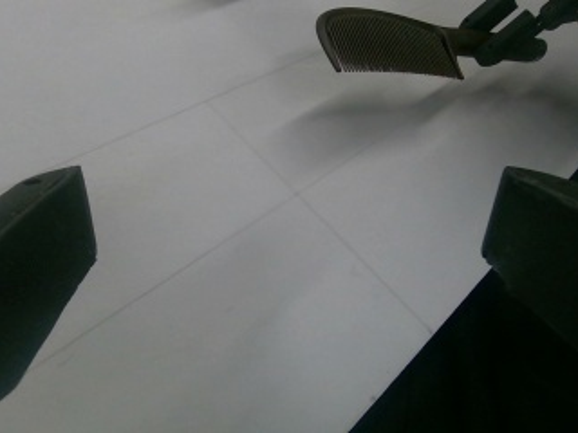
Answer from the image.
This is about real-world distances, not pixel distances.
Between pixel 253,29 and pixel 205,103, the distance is 98 millimetres.
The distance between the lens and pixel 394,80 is 322 millimetres.
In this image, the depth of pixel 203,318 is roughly 186 millimetres.
